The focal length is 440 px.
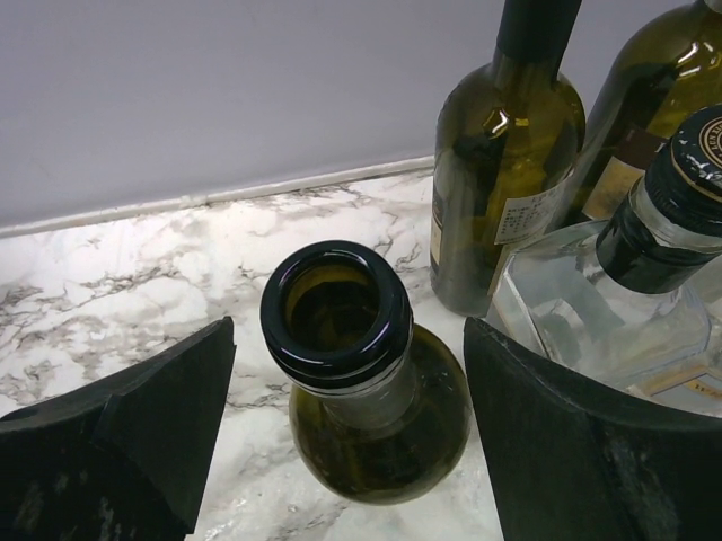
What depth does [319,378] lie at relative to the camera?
0.258ft

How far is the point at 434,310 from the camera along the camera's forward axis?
0.384 m

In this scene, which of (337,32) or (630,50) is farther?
(337,32)

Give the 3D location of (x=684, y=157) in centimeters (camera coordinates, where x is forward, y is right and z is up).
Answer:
(10.2, 7.4, 2.7)

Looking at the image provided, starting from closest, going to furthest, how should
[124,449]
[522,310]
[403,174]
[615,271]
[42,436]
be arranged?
1. [42,436]
2. [124,449]
3. [615,271]
4. [522,310]
5. [403,174]

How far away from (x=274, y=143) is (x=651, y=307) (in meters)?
0.359

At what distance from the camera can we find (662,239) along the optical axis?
0.385 feet

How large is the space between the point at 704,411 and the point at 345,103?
35.9 cm

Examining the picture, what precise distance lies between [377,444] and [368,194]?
1.081 feet

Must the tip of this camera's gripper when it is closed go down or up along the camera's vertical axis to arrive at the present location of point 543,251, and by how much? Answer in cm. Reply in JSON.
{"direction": "up", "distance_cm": 2.9}

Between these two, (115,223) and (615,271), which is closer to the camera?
(615,271)

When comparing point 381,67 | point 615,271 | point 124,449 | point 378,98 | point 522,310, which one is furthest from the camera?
point 378,98

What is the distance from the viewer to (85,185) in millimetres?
448

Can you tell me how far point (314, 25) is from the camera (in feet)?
1.075

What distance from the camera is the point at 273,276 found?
0.277 feet

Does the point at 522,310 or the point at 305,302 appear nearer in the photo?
the point at 305,302

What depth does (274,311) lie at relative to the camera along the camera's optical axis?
0.081 meters

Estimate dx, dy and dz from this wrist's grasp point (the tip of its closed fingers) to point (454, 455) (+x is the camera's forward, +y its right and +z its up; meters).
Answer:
(0.015, 0.039, -0.048)

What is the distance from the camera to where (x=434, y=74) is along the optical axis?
379 millimetres

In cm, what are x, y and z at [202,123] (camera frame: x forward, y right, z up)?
(39.7, -14.6, 13.6)

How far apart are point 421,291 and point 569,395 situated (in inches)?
12.29

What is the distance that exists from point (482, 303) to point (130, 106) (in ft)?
1.100

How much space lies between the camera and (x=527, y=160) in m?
0.206

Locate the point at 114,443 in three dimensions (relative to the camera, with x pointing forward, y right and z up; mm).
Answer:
(81, -46, -31)

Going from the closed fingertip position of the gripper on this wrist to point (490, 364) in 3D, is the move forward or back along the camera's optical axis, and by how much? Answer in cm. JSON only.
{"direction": "back", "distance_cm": 3.1}

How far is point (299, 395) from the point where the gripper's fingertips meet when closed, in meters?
0.038

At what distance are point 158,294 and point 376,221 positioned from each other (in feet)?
0.725
